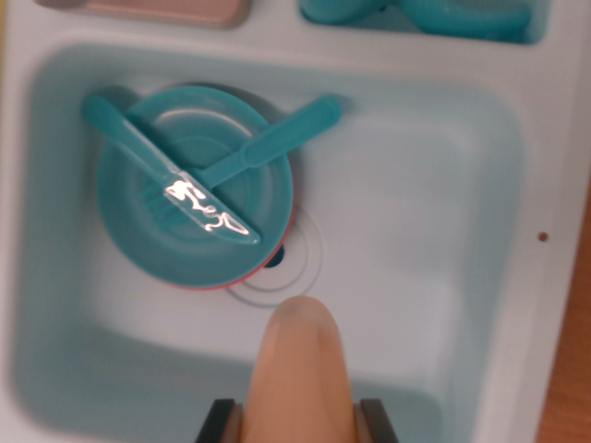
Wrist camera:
Is it the pale sink at [415, 185] or point [479, 94] that's closer to the camera?
Point [479, 94].
The teal plate at [157, 231] — depth?
28.4 centimeters.
Find the distance between point [464, 268] and the teal knife at [171, 180].
14.9 centimeters.
